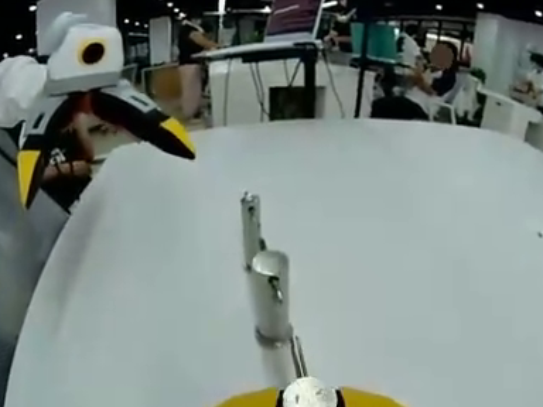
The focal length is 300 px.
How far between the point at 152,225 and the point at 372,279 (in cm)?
22.7

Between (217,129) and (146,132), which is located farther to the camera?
(217,129)

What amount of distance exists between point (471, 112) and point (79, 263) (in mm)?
3692

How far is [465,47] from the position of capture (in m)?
4.129

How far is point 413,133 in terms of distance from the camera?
603 mm

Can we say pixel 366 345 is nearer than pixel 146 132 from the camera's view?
Yes

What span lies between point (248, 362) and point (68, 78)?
283 mm

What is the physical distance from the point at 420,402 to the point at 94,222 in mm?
370

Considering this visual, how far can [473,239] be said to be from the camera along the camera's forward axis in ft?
0.887

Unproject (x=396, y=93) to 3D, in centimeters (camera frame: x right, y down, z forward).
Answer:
(98.3, -93.4, 219.4)

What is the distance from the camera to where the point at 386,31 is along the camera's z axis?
1559mm

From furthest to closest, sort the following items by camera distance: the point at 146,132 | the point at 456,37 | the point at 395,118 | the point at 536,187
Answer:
the point at 456,37
the point at 395,118
the point at 536,187
the point at 146,132

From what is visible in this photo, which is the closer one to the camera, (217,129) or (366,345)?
(366,345)

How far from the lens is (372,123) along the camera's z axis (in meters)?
0.648

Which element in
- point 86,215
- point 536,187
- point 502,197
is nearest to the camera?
point 86,215

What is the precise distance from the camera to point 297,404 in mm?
94

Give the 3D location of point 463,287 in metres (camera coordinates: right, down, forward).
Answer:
(0.163, 0.066, 0.211)

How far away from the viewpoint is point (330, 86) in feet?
6.463

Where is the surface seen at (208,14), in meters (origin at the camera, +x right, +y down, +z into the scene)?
(-1.193, -3.525, 4.656)

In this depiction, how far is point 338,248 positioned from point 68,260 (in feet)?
0.900

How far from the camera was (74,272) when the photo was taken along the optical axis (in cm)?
24.3

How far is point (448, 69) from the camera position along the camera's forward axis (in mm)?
1969

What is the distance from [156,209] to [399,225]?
27.0 centimetres
